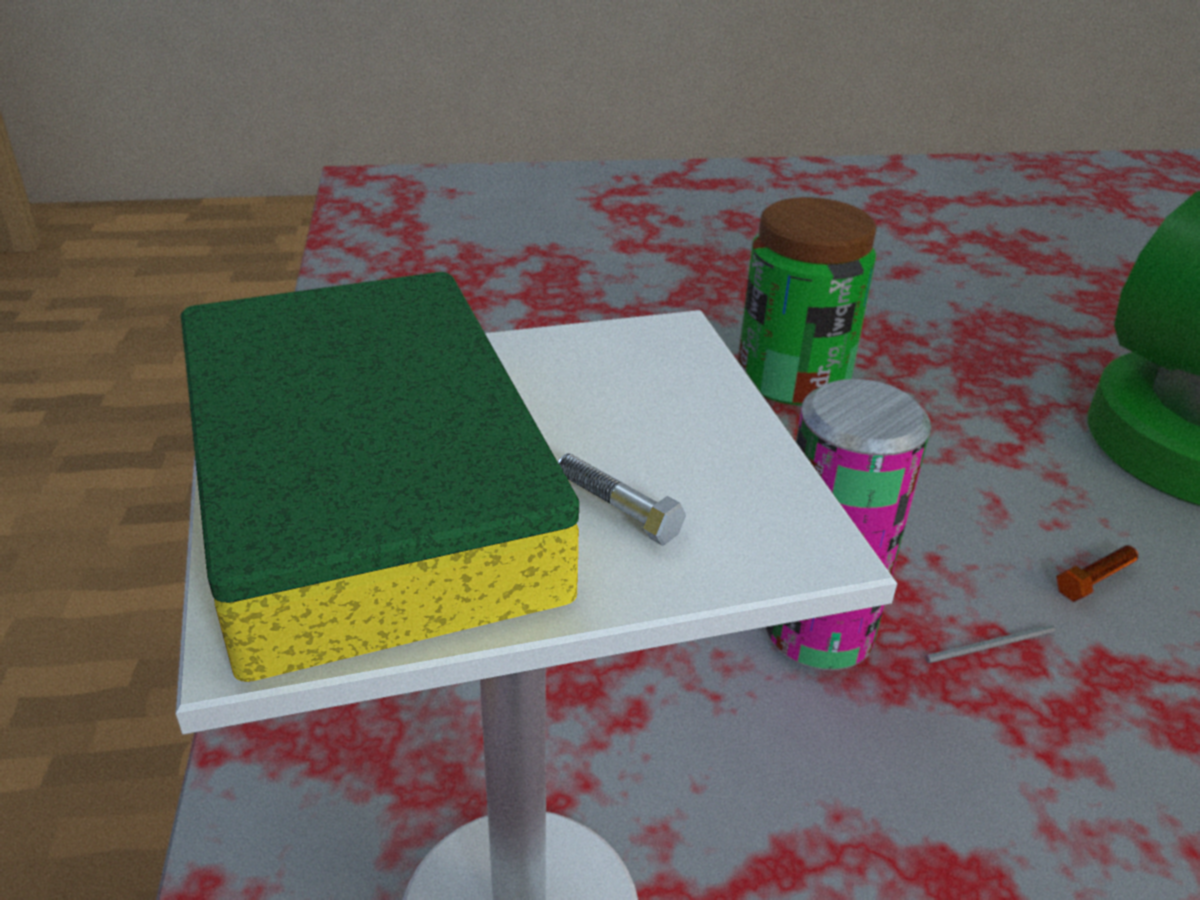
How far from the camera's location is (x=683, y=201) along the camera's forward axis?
94.2 cm

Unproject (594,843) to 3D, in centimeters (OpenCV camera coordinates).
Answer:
(-0.2, 15.4, 40.3)

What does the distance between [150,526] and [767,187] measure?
1251mm

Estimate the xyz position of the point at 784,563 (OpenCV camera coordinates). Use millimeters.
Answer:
(41, 25, 229)

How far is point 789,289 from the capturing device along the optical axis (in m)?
0.623

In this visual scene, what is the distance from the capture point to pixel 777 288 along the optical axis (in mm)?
627

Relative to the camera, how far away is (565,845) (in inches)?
15.83

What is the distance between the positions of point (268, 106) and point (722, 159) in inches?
81.58

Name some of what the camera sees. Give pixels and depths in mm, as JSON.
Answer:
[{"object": "bolt", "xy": [627, 500], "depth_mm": 235}]

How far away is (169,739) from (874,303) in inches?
43.74

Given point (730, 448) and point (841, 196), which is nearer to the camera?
point (730, 448)

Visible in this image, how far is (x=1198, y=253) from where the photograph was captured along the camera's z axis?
572 mm

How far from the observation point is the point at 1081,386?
703mm

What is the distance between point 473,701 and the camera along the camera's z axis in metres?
0.468

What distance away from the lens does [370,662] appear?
202 mm

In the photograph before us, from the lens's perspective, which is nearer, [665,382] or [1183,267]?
[665,382]

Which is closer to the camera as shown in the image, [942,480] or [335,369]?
[335,369]

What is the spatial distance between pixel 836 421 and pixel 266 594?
0.285 m
